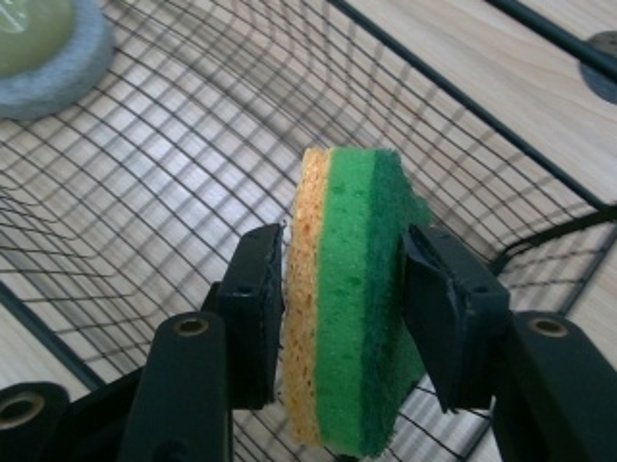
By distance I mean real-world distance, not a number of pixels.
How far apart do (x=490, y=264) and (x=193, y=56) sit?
0.189 meters

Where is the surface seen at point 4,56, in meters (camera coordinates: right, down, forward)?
(-0.140, -0.080, 0.192)

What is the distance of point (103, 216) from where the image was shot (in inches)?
8.01

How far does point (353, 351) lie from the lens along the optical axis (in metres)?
0.079

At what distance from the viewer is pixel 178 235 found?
0.663ft

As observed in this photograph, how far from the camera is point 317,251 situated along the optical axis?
83 millimetres

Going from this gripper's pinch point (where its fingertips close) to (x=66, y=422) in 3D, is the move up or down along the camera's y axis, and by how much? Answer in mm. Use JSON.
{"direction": "down", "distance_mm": 19}

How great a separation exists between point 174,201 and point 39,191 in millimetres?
67

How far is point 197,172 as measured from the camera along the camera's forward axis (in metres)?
0.210

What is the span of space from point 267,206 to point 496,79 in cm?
14.6

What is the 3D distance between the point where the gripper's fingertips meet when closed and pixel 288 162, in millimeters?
110

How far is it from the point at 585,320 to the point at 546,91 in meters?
0.125

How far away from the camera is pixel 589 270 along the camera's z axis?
0.128m

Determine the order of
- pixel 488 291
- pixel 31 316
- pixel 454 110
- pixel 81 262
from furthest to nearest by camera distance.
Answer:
pixel 454 110, pixel 81 262, pixel 31 316, pixel 488 291

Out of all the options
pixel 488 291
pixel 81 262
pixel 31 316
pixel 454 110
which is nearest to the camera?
pixel 488 291

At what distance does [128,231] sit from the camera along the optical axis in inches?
7.95

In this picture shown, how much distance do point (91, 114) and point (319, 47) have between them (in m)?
0.124

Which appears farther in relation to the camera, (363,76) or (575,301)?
(363,76)

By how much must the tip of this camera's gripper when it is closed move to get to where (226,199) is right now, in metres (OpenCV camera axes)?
(-0.050, -0.022, 0.095)

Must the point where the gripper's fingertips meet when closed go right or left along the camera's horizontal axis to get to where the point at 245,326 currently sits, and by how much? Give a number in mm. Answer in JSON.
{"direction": "left", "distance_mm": 20}

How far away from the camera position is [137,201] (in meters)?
0.206

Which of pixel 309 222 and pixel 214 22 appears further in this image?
pixel 214 22

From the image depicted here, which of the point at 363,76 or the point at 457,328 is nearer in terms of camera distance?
the point at 457,328

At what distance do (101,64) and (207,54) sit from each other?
5.4 cm

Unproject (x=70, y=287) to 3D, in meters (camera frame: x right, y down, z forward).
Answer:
(-0.112, 0.027, 0.196)

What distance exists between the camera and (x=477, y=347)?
0.232ft

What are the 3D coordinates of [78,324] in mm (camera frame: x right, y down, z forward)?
(-106, 43, 192)
